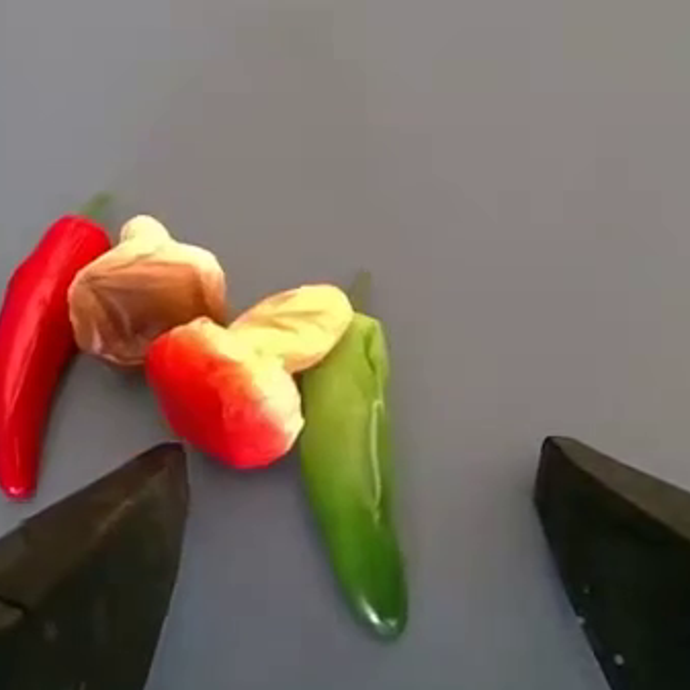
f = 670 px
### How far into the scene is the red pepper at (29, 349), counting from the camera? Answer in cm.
Somewhere near 11 cm.

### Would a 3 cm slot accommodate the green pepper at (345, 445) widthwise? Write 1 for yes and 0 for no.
1

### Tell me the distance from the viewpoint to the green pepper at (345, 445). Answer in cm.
Roughly 10 cm from the viewpoint.

